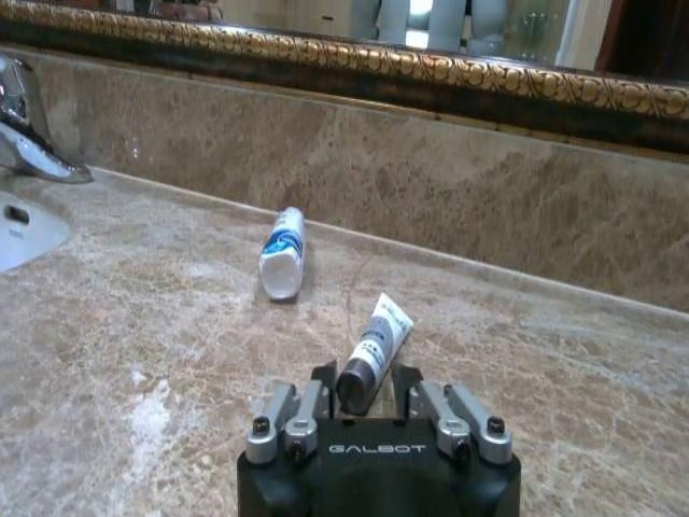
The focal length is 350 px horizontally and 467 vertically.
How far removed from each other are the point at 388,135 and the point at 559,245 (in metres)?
0.229

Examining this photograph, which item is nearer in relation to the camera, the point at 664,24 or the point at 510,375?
the point at 510,375

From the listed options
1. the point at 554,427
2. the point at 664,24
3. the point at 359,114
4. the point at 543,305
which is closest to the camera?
the point at 554,427

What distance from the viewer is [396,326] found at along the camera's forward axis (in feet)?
0.872

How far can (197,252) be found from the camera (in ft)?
1.195

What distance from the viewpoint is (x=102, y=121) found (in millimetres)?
547

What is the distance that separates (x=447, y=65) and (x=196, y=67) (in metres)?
0.339

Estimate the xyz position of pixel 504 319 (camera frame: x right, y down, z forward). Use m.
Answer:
(0.151, 0.039, 0.333)

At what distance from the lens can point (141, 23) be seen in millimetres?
489

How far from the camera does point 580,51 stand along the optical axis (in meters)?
1.442

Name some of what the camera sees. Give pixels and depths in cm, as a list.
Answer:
- small white tube (377, 343): 23.3 cm

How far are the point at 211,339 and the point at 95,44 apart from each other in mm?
491

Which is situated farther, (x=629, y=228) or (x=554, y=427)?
(x=629, y=228)

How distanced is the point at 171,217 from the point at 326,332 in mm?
272

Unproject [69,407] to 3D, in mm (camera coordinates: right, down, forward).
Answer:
(-146, 56, 185)

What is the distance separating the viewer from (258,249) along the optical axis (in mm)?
391

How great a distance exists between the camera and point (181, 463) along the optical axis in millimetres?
168

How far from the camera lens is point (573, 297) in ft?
1.308
